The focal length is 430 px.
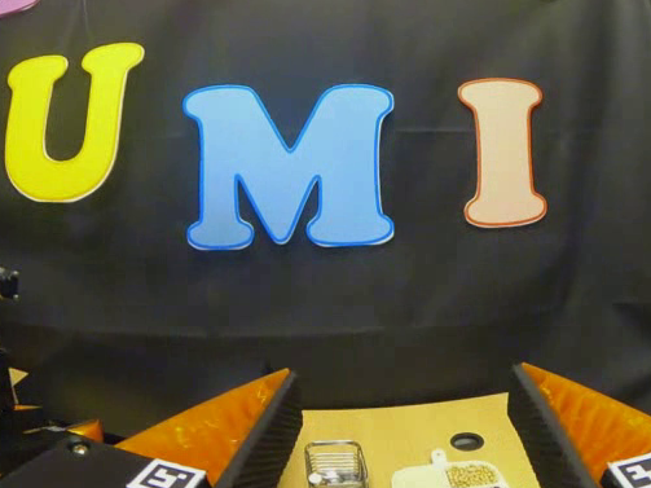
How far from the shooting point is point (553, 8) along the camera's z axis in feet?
2.07

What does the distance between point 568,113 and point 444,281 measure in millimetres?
439

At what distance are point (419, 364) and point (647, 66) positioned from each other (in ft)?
2.73

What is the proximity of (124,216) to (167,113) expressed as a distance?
0.20 m

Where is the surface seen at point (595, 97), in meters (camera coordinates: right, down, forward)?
(0.529, -0.323, 0.643)

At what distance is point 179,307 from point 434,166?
1.656 ft

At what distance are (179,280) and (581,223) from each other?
0.73 meters

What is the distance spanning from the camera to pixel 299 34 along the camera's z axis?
0.61 metres

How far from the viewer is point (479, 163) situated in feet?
2.16

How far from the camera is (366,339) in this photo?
0.69 metres

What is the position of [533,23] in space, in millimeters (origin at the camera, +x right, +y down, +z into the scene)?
(399, -492, 633)

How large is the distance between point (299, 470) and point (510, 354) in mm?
444

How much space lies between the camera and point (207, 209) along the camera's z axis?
645 millimetres

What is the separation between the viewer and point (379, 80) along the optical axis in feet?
2.08

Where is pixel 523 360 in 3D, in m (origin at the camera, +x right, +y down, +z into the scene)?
(0.364, 0.262, 0.697)

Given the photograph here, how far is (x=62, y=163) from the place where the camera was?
0.61 m

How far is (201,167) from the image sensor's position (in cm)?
63.4

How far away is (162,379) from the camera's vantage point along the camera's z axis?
0.67 meters
